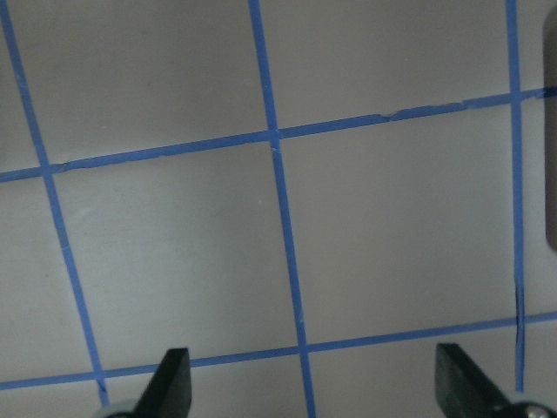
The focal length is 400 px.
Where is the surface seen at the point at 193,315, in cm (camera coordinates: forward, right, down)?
(45.4, -9.7, 11.9)

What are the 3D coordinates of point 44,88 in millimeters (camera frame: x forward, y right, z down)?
(401, -234, -120)

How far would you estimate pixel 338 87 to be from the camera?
397 mm

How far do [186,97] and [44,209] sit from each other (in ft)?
0.64

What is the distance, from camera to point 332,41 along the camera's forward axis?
388 millimetres

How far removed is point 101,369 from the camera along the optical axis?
1.544ft

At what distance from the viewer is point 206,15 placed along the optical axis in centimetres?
38.4

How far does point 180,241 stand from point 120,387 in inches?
7.74

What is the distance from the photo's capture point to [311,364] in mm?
465

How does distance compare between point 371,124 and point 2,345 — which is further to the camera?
point 2,345

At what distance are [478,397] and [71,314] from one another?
1.489ft

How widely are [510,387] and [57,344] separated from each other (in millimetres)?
527

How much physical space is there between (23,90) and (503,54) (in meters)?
0.47

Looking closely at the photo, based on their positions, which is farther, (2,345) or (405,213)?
(2,345)

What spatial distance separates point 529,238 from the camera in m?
0.43

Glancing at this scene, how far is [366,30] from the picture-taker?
1.265 feet

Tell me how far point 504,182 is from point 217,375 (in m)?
0.38

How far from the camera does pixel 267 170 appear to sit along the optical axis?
16.38 inches

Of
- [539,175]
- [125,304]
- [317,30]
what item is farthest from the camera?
[125,304]

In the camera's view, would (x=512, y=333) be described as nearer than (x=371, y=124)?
No

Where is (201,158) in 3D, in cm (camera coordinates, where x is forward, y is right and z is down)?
(41.4, -8.1, -5.2)

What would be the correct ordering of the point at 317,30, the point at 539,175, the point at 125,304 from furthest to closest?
the point at 125,304 > the point at 539,175 > the point at 317,30

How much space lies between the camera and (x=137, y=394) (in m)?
0.48
